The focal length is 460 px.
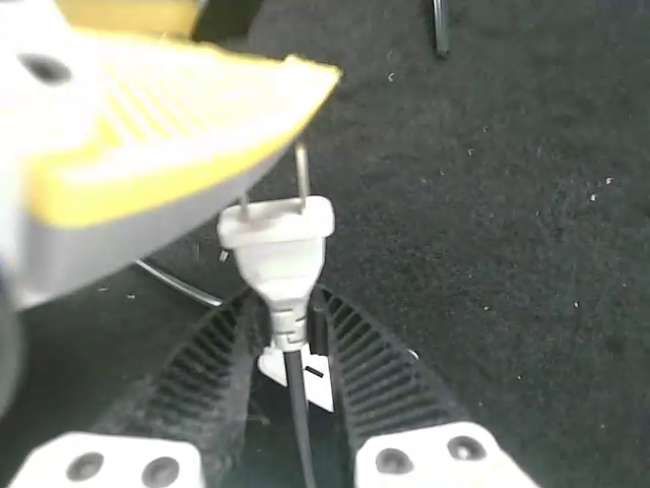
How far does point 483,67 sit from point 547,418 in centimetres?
14.1

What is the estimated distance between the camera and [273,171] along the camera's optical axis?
7.07 inches

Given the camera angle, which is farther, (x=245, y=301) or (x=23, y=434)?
(x=23, y=434)

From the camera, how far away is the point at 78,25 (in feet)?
0.271

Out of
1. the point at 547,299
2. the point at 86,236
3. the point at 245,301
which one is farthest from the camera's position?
the point at 547,299

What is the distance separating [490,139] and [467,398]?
0.102 meters

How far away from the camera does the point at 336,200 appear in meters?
0.181

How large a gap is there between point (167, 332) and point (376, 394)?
0.103 metres

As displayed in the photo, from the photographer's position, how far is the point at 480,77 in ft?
0.633

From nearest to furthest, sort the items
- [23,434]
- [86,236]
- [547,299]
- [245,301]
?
[86,236] < [245,301] < [23,434] < [547,299]

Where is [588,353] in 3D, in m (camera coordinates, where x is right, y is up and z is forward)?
(0.104, -0.045, 0.180)

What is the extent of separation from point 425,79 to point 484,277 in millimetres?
84

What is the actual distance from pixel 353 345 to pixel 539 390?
4.34 inches

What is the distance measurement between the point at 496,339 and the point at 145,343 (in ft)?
0.429

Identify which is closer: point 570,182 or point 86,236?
point 86,236

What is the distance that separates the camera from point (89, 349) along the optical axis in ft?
0.542

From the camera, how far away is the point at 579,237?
0.186 metres

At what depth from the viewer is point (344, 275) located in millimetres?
176

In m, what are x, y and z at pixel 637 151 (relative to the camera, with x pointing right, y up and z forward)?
(0.134, 0.036, 0.194)

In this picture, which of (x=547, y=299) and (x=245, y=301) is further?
(x=547, y=299)

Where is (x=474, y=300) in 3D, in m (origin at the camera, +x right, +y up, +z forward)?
(0.060, -0.024, 0.179)

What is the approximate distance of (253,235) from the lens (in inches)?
4.28

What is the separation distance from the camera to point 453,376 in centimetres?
17.4
